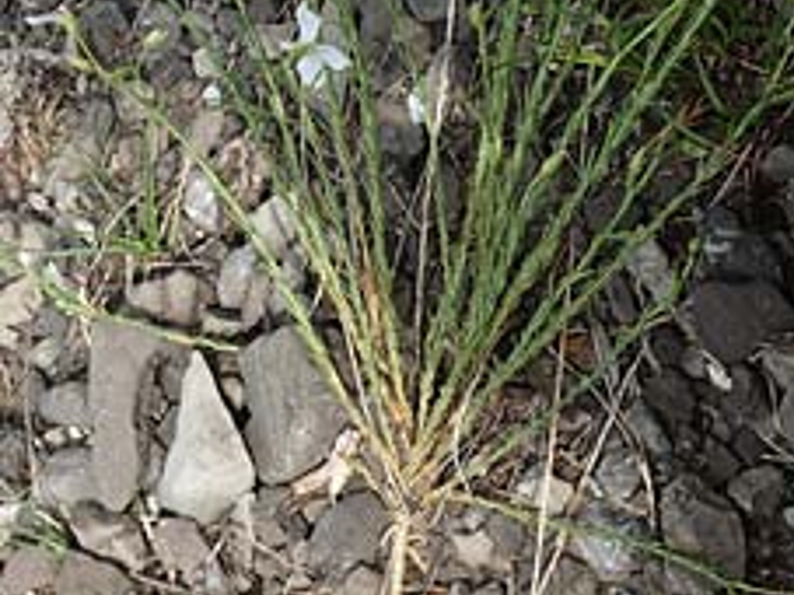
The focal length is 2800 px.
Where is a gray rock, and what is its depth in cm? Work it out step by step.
Pixel: (117, 407)
Endpoints: (113, 509), (120, 323)
Span in pixels = sqrt((120 - 113)^2 + (509 - 323)^2) = 186 px
Real span: about 4.5 cm
Depth = focal length * real span / span in pixels = 2800 * 4.5 / 186 = 67.7 cm
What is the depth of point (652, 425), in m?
0.62
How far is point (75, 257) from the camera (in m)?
0.71
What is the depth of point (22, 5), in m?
0.75
